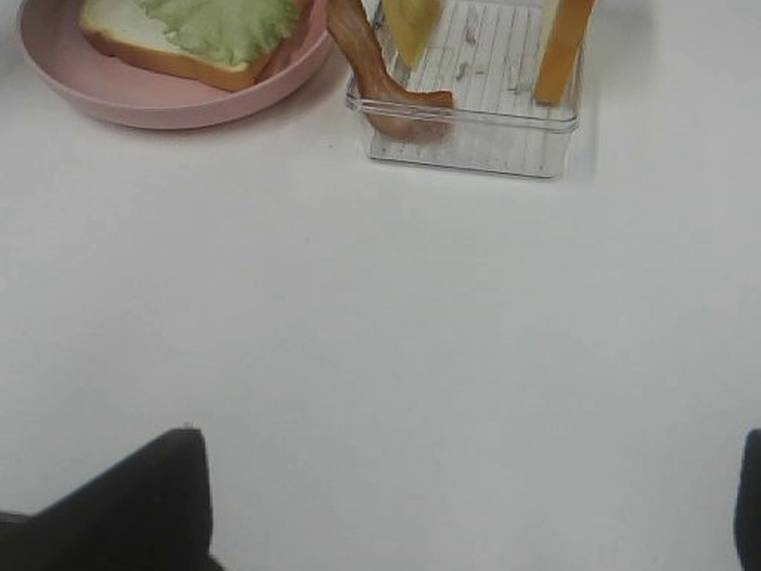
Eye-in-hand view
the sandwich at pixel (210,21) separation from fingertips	0.44 m.
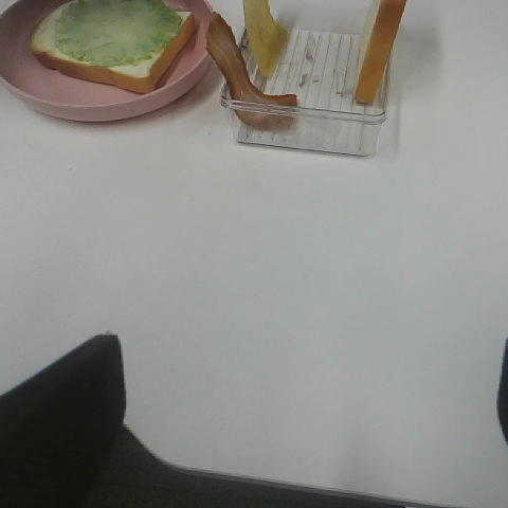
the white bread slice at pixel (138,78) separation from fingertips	0.40 m.
